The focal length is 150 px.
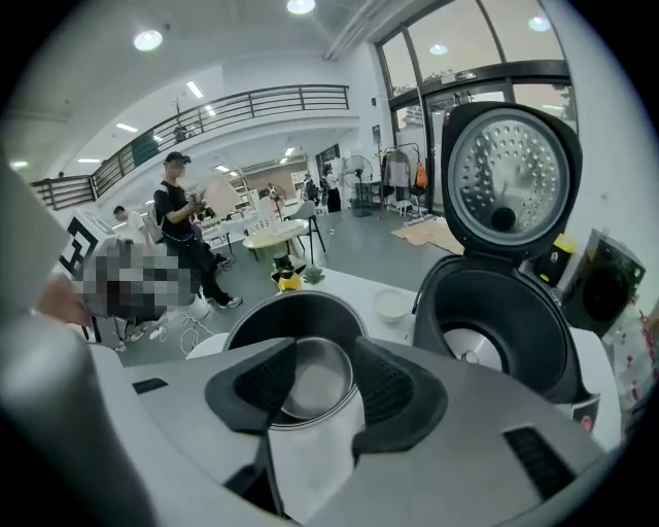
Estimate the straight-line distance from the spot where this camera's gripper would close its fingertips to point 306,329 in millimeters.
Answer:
272

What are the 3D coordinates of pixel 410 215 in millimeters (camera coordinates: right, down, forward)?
(1793, -974, 3046)

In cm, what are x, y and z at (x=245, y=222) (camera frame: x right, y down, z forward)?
(-124.1, -58.0, 218.1)

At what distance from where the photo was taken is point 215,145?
8.131 ft

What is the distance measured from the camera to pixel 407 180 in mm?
2892

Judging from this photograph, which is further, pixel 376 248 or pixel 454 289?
pixel 376 248

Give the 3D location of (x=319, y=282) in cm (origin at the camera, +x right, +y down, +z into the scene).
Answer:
(-2.3, 6.8, 48.0)

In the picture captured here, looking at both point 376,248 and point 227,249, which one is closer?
point 376,248

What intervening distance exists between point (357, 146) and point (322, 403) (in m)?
5.09

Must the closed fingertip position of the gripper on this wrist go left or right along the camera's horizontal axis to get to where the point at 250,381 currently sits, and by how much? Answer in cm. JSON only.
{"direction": "left", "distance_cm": 2.6}

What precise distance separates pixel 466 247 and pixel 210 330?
1.95 metres

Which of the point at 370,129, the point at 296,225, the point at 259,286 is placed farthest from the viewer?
the point at 370,129

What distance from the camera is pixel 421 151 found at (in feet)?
8.22

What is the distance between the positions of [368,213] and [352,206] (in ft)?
2.56

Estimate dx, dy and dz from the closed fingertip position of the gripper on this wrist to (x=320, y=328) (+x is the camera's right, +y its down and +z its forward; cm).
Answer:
(-0.8, 10.5, 23.6)

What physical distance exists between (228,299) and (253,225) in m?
1.00

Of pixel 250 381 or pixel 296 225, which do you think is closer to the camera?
pixel 250 381

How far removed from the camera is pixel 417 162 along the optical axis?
2.51 metres

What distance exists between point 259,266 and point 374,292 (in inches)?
85.93

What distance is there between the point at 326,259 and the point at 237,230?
158.1cm

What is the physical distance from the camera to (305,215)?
2.07 meters

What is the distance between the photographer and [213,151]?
2.63m

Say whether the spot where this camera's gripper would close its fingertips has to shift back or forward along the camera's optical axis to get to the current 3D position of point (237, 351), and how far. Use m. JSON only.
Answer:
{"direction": "back", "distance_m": 0.044}

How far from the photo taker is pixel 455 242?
1.90 meters

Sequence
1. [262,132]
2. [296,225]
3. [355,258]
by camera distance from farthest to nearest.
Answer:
[262,132]
[355,258]
[296,225]

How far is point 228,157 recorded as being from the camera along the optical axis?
3.69 metres

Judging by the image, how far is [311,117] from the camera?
3008 mm
